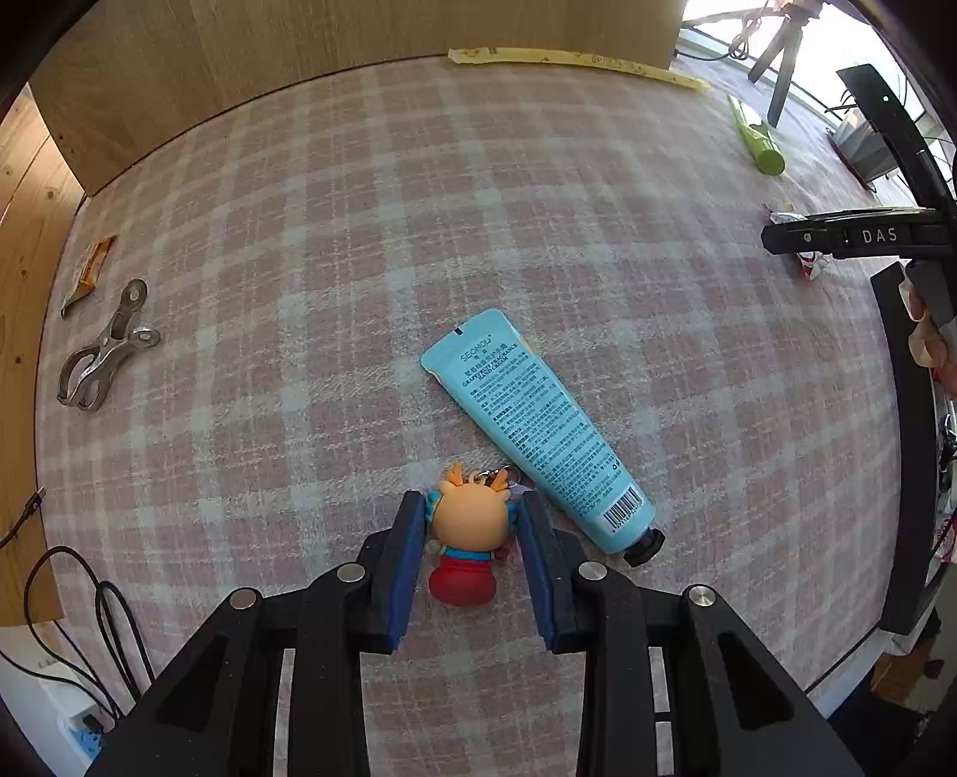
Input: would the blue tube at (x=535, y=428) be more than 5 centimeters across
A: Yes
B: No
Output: B
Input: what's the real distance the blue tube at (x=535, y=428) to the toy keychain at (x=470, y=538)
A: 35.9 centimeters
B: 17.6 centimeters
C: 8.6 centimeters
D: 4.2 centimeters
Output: D
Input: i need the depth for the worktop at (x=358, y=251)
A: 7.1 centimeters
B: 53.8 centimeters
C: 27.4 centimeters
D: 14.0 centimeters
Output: D
